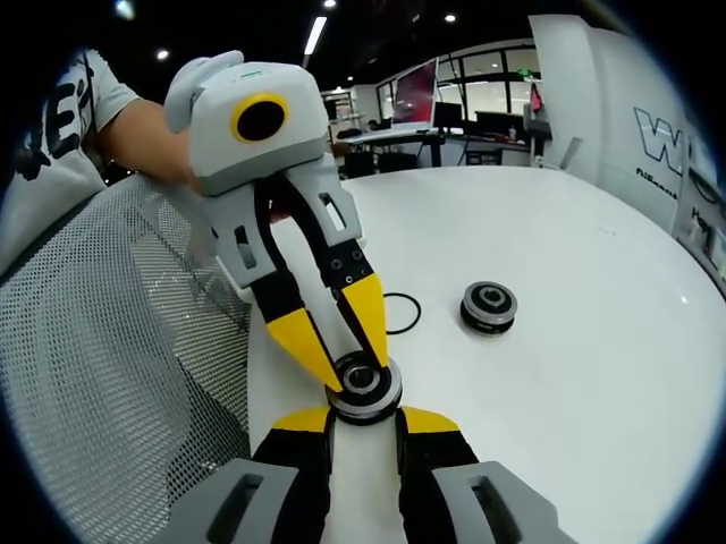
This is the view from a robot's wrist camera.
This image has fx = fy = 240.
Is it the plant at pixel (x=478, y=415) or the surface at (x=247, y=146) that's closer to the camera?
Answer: Not found
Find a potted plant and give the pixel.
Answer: Not in this picture
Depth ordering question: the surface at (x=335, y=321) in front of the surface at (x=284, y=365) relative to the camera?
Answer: No
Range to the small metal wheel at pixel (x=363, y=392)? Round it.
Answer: About 5 inches
